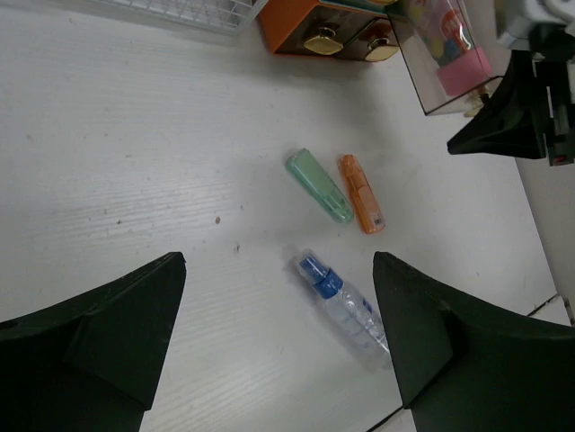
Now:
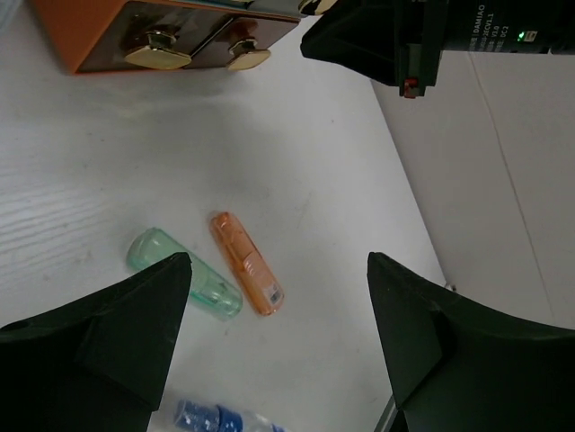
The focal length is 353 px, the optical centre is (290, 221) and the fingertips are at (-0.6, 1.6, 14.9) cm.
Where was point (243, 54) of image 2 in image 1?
[378, 47]
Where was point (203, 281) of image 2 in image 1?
[329, 190]
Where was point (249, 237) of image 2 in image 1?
[365, 175]
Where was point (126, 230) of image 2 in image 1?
[288, 147]
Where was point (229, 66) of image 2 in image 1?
[367, 56]
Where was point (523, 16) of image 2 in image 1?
out of view
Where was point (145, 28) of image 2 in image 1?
[319, 25]
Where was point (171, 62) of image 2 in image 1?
[329, 48]
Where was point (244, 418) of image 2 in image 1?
[344, 282]
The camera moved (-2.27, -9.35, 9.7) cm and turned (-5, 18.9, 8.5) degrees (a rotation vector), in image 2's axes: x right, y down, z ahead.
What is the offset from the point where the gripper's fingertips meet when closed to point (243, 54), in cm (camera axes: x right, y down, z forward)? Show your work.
Match in image 1: (378, 47)
Lens distortion: small
With the camera's turn undone = (378, 47) rotated by (5, -18.9, -8.5) degrees = (232, 7)
Disparity in y = 7 - 54 = -47 px
Pixels from centre = 7 - 221 = -214 px
Depth = (focal length * move down - pixels from centre * move ahead) / disparity = (353 * (-9.35) - (-214) * 9.7) / (-47) = (-3300.55 - (-2075.8)) / (-47) = -1224.75 / (-47) = 26.1 cm
Right of the camera = (x - centre x) * depth / focal length = (243 - 290) * 26.1 / 353 = -3.5 cm
Down from the camera = (y - centre y) * depth / focal length = (54 - 221) * 26.1 / 353 = -12.3 cm
Offset = (right, down, depth) - fingertips = (-3.5, -12.3, 26.1) - (-0.6, 1.6, 14.9) = (-2.9, -13.9, 11.2) cm
Would closing now pinch that exact spot? no
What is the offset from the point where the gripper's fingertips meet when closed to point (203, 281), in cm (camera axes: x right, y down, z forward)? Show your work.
Match in image 1: (329, 190)
Lens distortion: small
With the camera's turn undone = (329, 190) rotated by (5, -18.9, -8.5) degrees = (204, 161)
Disparity in y = 161 - 281 = -120 px
Pixels from centre = 161 - 221 = -60 px
Depth = (focal length * move down - pixels from centre * move ahead) / disparity = (353 * (-9.35) - (-60) * 9.7) / (-120) = (-3300.55 - (-582)) / (-120) = -2718.55 / (-120) = 22.7 cm
Right of the camera = (x - centre x) * depth / focal length = (203 - 290) * 22.7 / 353 = -5.6 cm
Down from the camera = (y - centre y) * depth / focal length = (281 - 221) * 22.7 / 353 = 3.9 cm
Offset = (right, down, depth) - fingertips = (-5.6, 3.9, 22.7) - (-0.6, 1.6, 14.9) = (-5.0, 2.3, 7.8) cm
Would closing now pinch that exact spot? no
